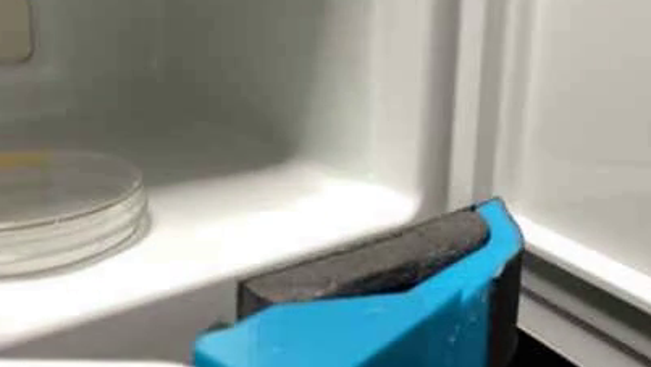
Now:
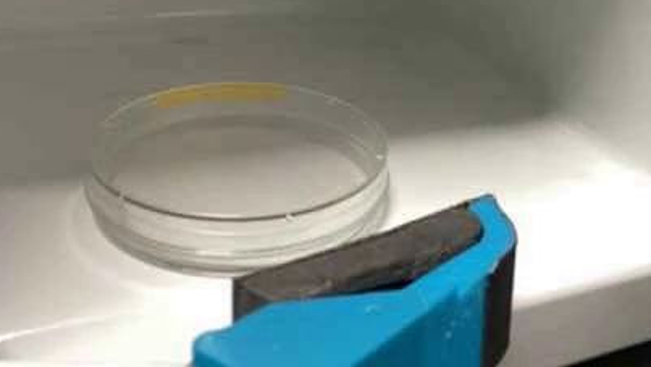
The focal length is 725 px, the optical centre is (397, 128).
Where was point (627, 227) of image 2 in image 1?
[342, 214]
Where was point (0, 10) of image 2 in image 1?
out of view
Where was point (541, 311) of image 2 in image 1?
[278, 271]
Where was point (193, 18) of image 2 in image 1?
out of view
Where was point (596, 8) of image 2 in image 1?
[307, 69]
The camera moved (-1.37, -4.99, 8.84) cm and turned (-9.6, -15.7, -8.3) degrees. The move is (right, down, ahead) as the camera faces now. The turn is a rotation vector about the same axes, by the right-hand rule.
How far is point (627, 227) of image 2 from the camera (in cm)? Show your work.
Same point in image 1: (342, 214)
Lens distortion: small
Corrected for the turn = (342, 214) rotated by (9.6, 15.7, 8.3) degrees = (539, 98)
Parallax in y = 98 - 227 = -129 px
Pixels from centre = 98 - 128 = -30 px
Depth = (focal length * move down - pixels from centre * move ahead) / parallax = (725 * (-4.99) - (-30) * 8.84) / (-129) = (-3617.75 - (-265.2)) / (-129) = -3352.55 / (-129) = 26.0 cm
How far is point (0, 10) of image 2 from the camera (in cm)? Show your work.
Same point in image 1: out of view, so can't triangulate
Depth ≈ 39.5 cm
